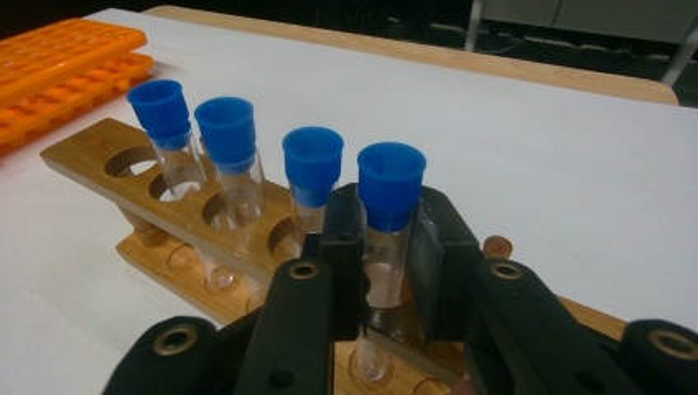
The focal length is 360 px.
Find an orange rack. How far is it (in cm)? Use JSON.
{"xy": [71, 66], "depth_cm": 32.5}
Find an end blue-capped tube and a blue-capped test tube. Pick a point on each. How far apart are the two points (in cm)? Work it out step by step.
End blue-capped tube: at (155, 97), depth ~ 11.7 cm
Blue-capped test tube: at (390, 162), depth ~ 7.5 cm
Gap in the image plane ~ 7.7 cm
Depth gap = 11.7 - 7.5 = 4.2 cm
Distance = sqrt(gap in the image plane**2 + depth gap**2) = sqrt(7.7**2 + 4.2**2) = 8.8 cm
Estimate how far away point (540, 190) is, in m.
0.251
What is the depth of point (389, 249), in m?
0.084
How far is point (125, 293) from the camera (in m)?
0.205
